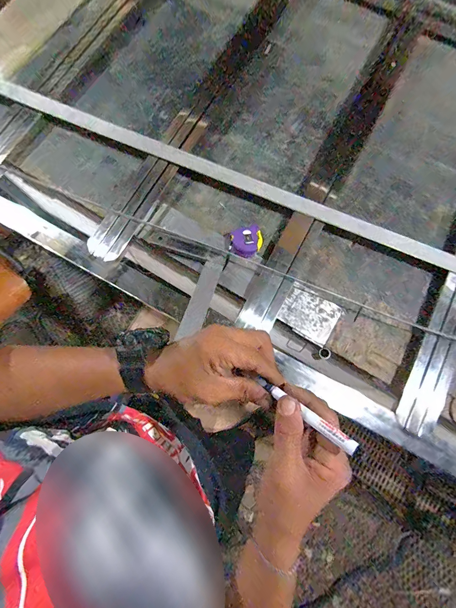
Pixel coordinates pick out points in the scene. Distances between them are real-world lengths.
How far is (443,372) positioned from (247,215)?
0.56 metres

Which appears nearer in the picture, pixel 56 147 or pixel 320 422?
pixel 320 422

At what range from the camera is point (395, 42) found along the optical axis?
2.748ft

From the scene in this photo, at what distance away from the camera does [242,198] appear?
72.5 centimetres

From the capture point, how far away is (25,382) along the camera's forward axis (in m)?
0.30

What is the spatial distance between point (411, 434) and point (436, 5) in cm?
117.9

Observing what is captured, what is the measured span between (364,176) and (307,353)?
493 millimetres

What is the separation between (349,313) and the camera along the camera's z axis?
2.179 feet

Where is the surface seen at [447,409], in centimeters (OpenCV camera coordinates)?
(48.4, 23.4, 62.8)

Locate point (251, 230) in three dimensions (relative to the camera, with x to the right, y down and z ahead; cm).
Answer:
(5.6, -17.3, 67.1)

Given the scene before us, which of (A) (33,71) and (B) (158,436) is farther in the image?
(A) (33,71)

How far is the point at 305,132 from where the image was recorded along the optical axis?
785 mm

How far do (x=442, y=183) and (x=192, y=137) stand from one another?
0.67m

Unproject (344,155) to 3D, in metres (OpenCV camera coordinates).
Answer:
(0.310, -0.397, 0.759)

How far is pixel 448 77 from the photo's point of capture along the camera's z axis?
805 mm

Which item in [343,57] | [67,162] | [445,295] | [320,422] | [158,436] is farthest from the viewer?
[343,57]

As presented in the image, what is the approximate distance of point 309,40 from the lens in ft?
2.86

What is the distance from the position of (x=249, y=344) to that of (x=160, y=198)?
0.56 m

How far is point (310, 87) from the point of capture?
0.83 metres

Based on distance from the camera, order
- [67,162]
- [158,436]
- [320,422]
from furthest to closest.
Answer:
[67,162], [158,436], [320,422]

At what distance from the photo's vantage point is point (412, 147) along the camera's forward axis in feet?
2.56

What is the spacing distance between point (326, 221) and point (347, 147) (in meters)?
0.25

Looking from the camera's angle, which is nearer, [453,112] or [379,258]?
[379,258]
